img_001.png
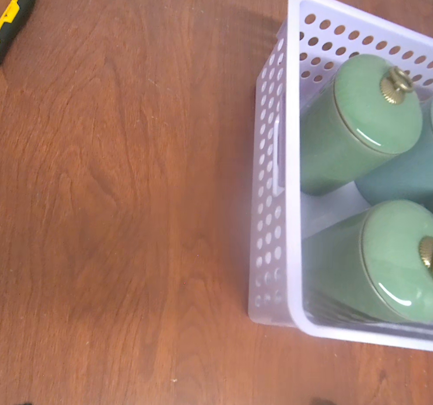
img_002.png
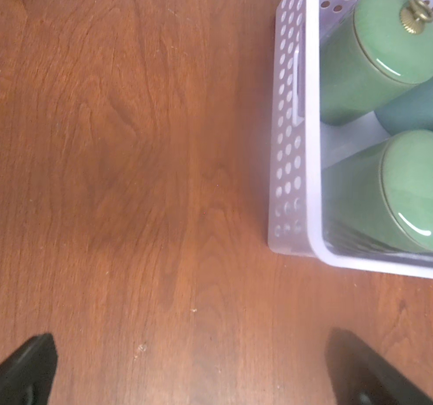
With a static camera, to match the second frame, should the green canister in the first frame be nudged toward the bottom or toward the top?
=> toward the top
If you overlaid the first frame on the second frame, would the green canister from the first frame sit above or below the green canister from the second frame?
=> below
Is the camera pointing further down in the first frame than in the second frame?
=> no
